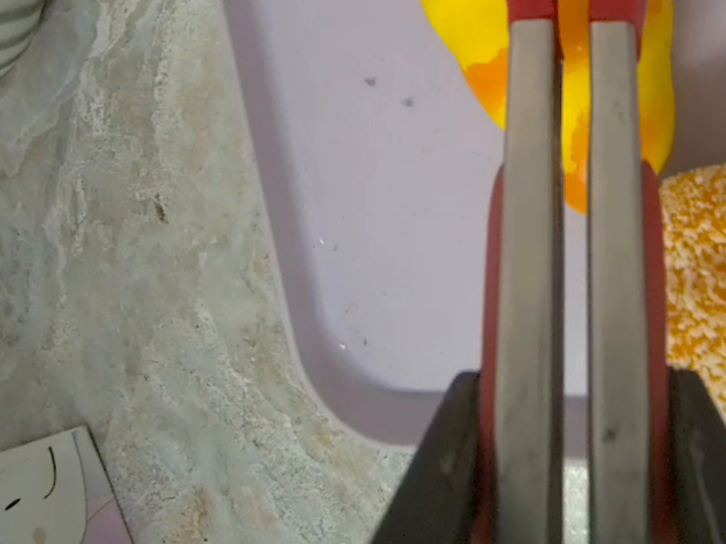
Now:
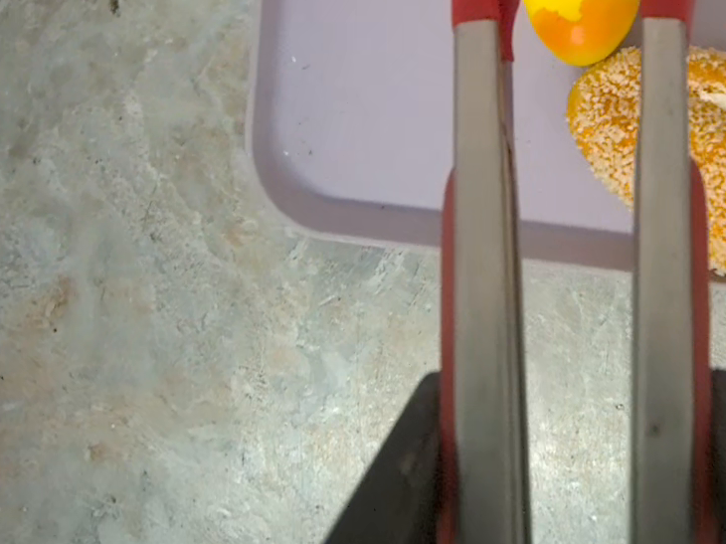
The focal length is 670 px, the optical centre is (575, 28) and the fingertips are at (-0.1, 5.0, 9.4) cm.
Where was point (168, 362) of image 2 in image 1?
out of view
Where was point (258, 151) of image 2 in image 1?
[305, 353]
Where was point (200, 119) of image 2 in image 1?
[261, 318]
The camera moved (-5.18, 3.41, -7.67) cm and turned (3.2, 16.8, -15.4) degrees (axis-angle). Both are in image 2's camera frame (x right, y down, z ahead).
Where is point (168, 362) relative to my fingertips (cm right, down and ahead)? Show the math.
Same point in image 1: out of view, so can't triangulate
Estimated depth ≈ 27.2 cm
Right of the camera ≈ -16.5 cm
Down from the camera ≈ 12.6 cm
Offset = (right, down, depth) − fingertips = (-16.5, 12.6, 27.2) − (-0.1, 5.0, 9.4) = (-16.4, 7.6, 17.8) cm
Would closing now pinch that exact spot? no
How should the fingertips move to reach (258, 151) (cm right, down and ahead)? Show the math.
Same point in image 1: (305, 353)
Lens distortion: small
Without the rotation = (305, 353) rotated by (-3.2, -16.8, 15.4) degrees = (-85, 342)
Parallax in x = -85 − 258 = -343 px
Pixels from centre = -85 − 575 = -660 px
Depth = (focal length × move right − pixels from centre × move ahead) ÷ parallax = (670 × (-5.18) − (-660) × (-7.67)) ÷ (-343) = (-3470.6 − 5062.2) ÷ (-343) = -8532.8 ÷ (-343) = 24.9 cm
Right of the camera ≈ -11.7 cm
Down from the camera ≈ 4.2 cm
Offset = (right, down, depth) − fingertips = (-11.7, 4.2, 24.9) − (-0.1, 5.0, 9.4) = (-11.6, -0.8, 15.5) cm
Would closing now pinch that exact spot? no
